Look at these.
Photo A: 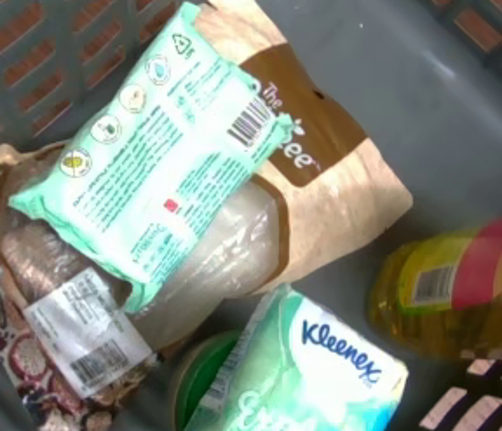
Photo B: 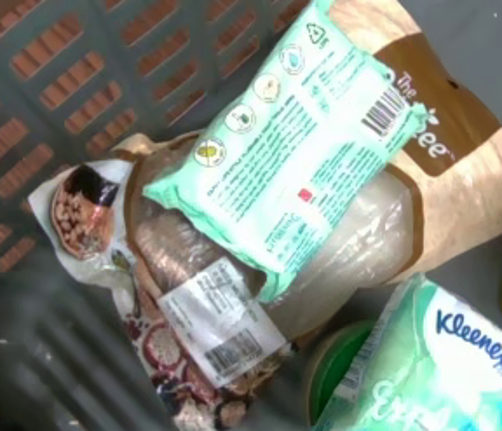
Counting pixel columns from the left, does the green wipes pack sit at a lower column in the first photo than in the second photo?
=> yes
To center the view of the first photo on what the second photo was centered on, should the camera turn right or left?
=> left
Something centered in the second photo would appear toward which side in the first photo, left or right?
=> left
